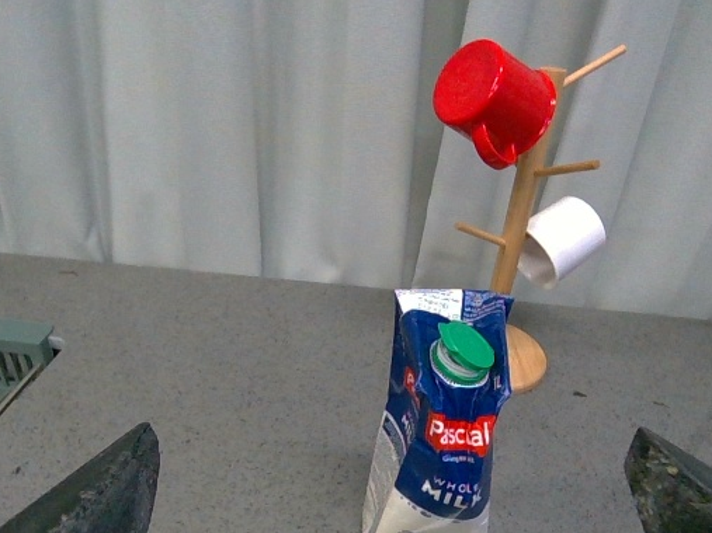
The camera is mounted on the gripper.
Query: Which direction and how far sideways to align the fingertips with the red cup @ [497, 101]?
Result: Right 108 mm.
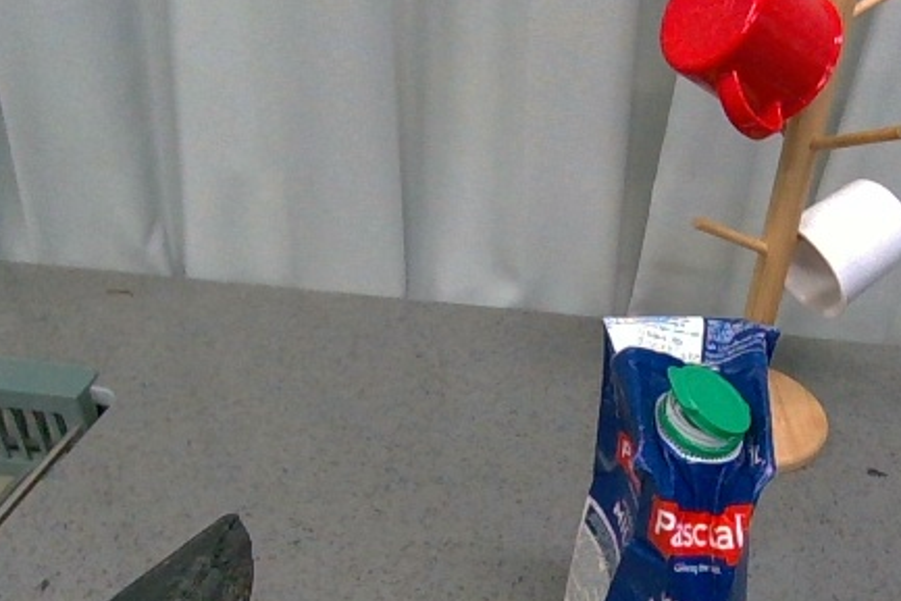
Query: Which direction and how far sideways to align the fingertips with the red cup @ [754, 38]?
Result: Right 108 mm.
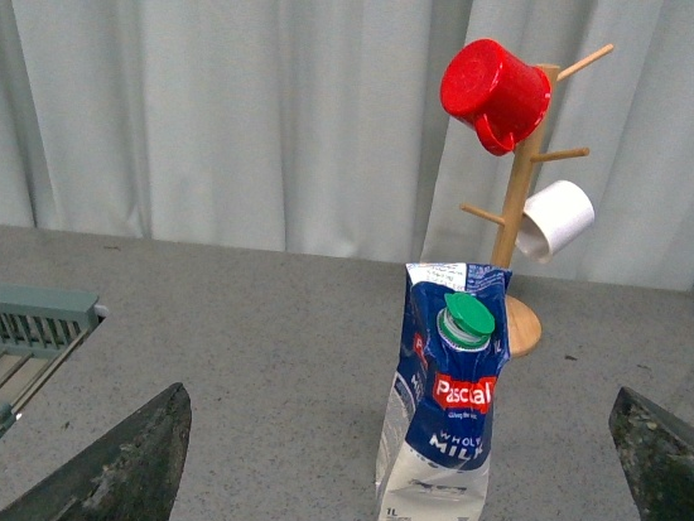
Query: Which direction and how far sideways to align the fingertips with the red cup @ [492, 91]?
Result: Right 105 mm.
